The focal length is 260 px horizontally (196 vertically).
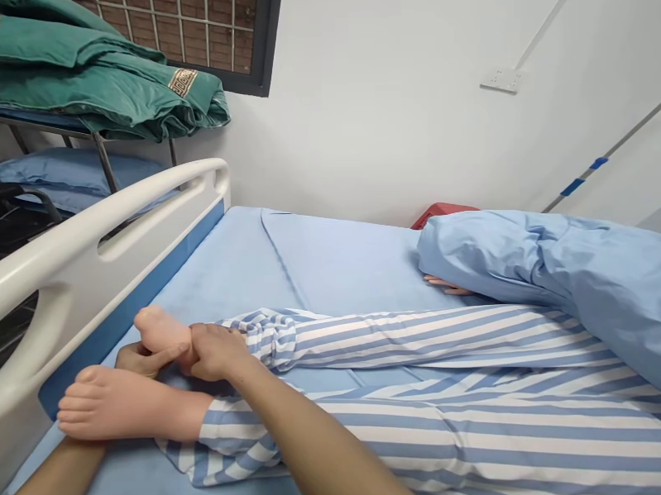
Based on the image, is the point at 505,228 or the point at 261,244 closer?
the point at 505,228

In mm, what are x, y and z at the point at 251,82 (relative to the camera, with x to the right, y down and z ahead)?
(-355, -981, 1058)

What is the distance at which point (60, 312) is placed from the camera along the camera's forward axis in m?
0.29

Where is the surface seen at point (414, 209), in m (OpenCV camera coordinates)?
(0.423, -0.264, 1.332)

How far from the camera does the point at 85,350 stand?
1.122 ft

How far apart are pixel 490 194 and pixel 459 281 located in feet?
3.20

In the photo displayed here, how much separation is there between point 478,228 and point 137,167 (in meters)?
1.50

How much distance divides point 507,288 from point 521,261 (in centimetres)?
10.5

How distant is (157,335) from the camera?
326mm

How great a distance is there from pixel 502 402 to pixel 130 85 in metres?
1.27

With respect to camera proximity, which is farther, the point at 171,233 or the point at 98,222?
the point at 171,233

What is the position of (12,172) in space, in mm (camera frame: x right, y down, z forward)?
(-1331, -418, 933)

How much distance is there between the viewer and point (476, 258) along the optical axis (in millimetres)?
651

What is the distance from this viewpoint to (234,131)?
1.15m

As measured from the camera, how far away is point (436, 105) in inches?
43.22

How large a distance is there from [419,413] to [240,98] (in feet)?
4.97

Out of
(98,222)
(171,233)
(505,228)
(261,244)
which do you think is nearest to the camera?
(98,222)

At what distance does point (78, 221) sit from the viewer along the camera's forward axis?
0.958 ft

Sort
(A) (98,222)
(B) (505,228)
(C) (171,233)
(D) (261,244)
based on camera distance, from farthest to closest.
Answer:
(D) (261,244), (B) (505,228), (C) (171,233), (A) (98,222)

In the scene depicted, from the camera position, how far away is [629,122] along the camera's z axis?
1.19 m

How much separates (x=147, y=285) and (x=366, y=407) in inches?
17.70

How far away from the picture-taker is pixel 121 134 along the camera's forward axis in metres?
0.77
